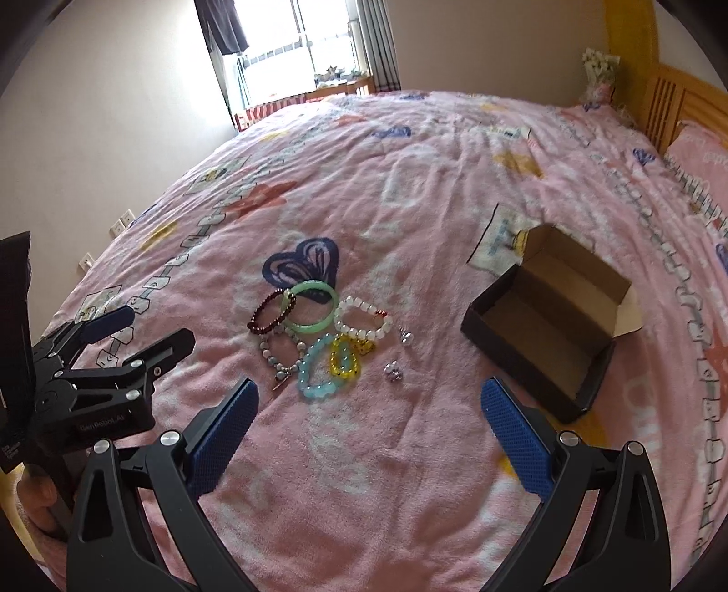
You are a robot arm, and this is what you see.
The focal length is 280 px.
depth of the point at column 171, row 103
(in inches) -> It's roughly 46.4 inches from the lens.
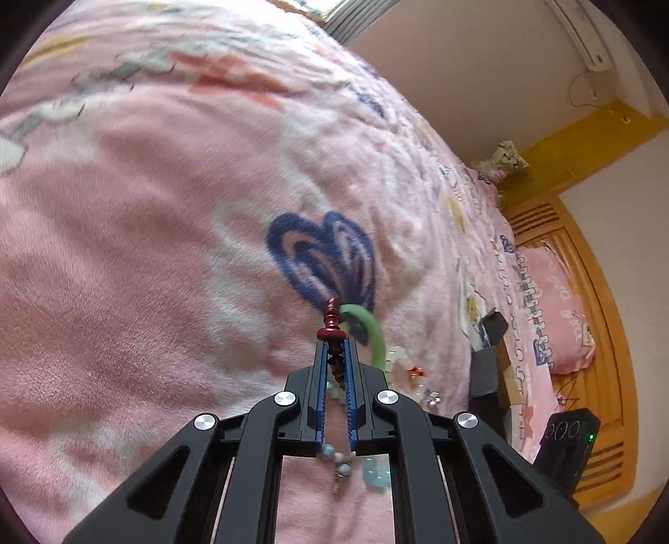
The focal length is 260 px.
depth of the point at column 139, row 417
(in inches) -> It's roughly 3.4 inches from the lens.
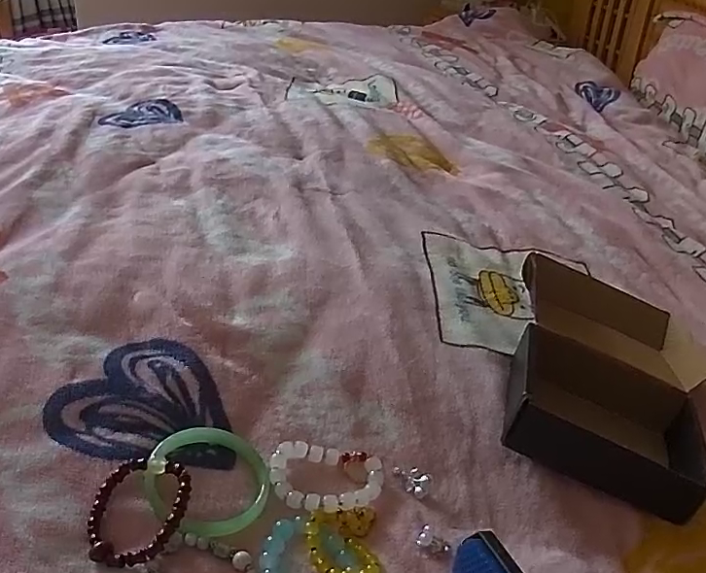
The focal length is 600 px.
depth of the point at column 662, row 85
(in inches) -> It's roughly 45.7 inches from the lens.
